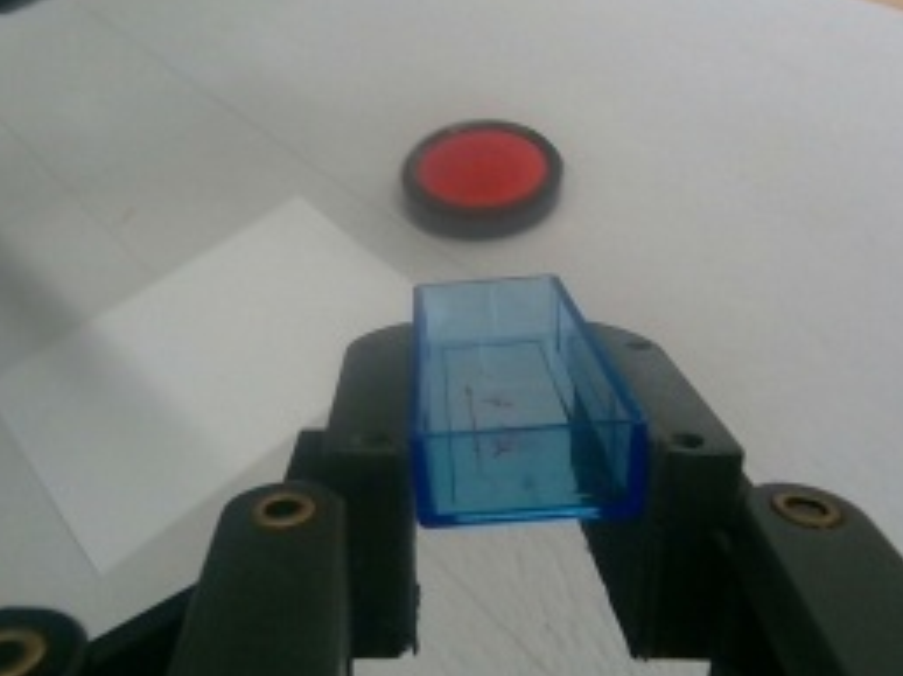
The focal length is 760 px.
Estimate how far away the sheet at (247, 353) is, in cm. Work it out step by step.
Real span: about 14.7 cm
Endpoints: (42, 479), (389, 266)
Span in pixels = sqrt((389 - 42)^2 + (479 - 266)^2) = 407 px
Distance = focal length * real span / span in pixels = 760 * 14.7 / 407 = 27.4 cm
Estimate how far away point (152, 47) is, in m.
0.451
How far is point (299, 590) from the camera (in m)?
0.060
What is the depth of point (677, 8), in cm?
42.6
